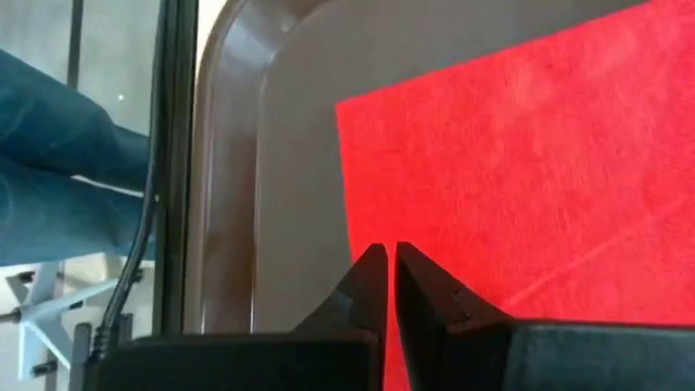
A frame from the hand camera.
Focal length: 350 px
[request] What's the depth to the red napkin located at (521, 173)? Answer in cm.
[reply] 11.8 cm
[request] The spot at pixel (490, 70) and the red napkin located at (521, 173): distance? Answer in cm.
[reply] 3.9 cm
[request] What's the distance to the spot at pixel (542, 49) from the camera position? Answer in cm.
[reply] 11.9 cm
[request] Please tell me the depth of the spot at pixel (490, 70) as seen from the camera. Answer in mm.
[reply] 125 mm
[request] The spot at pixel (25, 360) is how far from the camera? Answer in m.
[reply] 1.088 m
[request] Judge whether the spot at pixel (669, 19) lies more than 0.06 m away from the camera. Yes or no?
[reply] Yes
